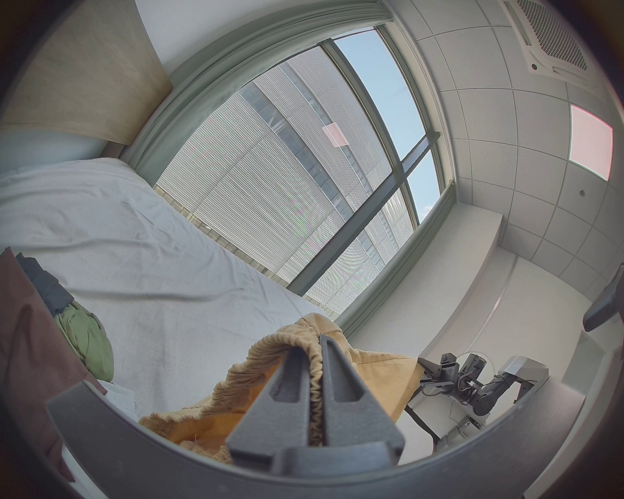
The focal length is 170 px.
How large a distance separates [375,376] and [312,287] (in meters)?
1.39

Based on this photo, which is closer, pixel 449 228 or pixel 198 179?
pixel 198 179

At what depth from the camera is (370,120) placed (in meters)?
1.26

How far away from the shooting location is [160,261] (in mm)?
413

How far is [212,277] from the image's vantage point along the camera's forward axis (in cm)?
61.3

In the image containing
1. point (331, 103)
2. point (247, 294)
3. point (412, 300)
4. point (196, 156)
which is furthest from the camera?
point (412, 300)

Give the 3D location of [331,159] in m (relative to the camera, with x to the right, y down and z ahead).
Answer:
(0.158, -0.747, 1.269)

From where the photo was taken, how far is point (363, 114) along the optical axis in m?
1.23

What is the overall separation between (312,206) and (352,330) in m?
1.55

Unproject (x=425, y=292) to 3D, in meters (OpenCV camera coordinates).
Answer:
(1.407, 0.517, 1.806)

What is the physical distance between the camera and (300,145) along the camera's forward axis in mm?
1118

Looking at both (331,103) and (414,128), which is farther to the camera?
(414,128)

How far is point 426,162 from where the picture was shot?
1813mm

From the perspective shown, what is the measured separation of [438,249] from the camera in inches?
78.18

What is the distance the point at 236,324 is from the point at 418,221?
2403 mm

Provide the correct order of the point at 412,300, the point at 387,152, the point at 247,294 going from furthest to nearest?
the point at 412,300, the point at 387,152, the point at 247,294

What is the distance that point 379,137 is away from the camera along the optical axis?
1.37 metres

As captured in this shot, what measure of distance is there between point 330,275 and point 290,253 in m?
0.47

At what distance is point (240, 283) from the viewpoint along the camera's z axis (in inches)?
30.47

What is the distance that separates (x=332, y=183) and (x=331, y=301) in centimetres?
122.5

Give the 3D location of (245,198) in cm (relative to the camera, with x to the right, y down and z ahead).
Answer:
(-45.9, -35.8, 109.0)

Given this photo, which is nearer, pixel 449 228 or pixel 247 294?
pixel 247 294

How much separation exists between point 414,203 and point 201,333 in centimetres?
234.9
